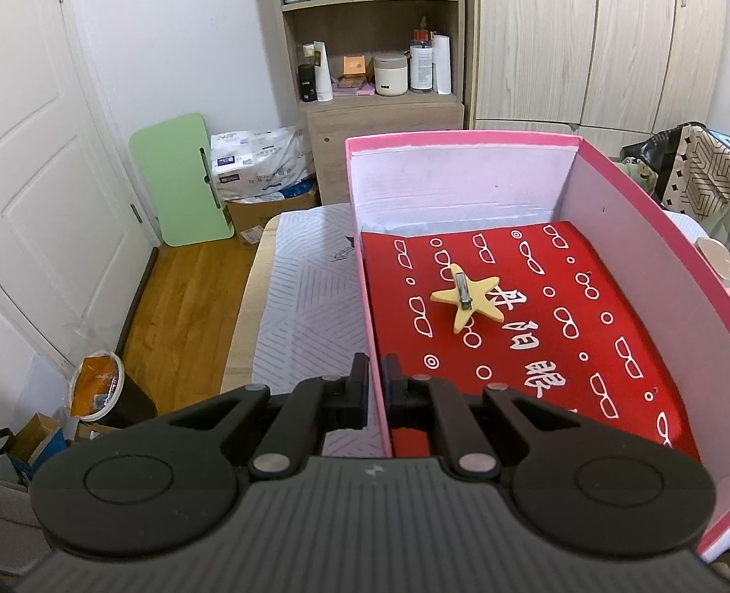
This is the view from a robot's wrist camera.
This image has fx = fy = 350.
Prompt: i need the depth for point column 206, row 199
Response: 1298 millimetres

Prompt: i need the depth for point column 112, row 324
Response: 1083 millimetres

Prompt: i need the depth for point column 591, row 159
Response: 229 millimetres

